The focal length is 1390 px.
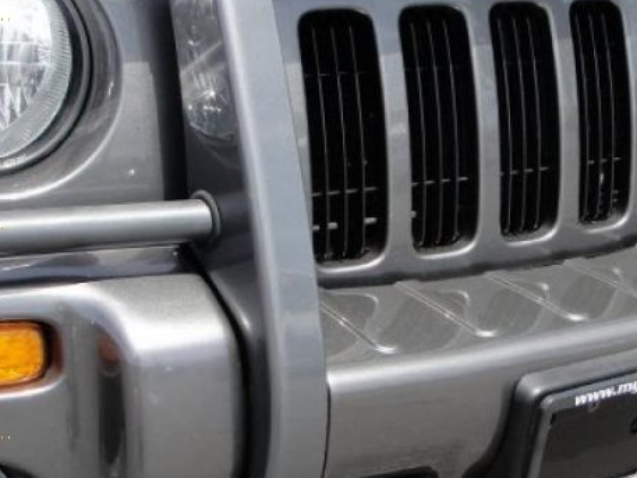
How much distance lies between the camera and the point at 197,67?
5.57 feet

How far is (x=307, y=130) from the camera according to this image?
1.83 m

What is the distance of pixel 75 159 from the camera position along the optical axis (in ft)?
5.63

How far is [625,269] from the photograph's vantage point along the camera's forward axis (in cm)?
204

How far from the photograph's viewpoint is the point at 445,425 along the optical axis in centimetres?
173

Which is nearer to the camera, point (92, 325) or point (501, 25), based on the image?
point (92, 325)

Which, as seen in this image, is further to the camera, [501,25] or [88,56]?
[501,25]

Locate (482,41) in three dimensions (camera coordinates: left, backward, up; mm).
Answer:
(-232, -1956, 280)

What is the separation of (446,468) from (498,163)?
0.45m

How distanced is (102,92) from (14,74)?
11 cm

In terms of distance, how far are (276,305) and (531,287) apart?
49 centimetres

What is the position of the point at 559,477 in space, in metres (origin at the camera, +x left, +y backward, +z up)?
(-0.33, -1.91, -0.33)

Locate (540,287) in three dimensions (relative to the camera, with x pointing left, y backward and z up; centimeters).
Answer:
(-31, -195, -7)

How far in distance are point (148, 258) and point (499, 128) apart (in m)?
0.58

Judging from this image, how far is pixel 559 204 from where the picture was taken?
206 cm

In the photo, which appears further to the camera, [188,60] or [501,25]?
[501,25]

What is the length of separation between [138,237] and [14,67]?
266 mm

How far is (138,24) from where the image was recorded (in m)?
1.74

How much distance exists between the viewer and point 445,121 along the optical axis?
197 centimetres

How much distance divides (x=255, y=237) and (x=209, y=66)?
0.74 feet

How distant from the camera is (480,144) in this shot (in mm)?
1949
